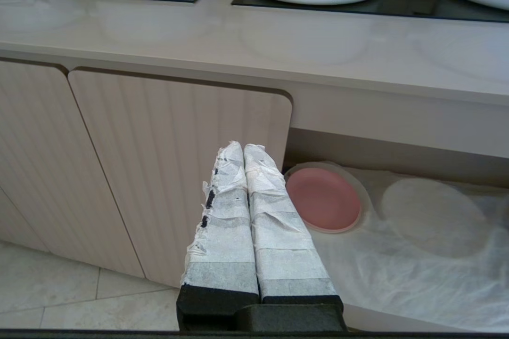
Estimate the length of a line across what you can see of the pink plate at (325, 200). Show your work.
Real size ≈ 20.0 cm
Opposite edges: (307, 168), (343, 231)
Size in the image = √((343 − 307)² + (231 − 168)²) = 73 px
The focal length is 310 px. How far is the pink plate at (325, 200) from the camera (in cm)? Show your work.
Depth = focal length × real size ÷ size in the image = 310 × 20.0 ÷ 73 = 84.9 cm
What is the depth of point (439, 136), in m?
0.459
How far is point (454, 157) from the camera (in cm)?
86.9
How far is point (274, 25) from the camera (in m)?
0.572
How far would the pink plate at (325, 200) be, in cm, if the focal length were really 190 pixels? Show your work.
Depth = focal length × real size ÷ size in the image = 190 × 20.0 ÷ 73 = 52.1 cm
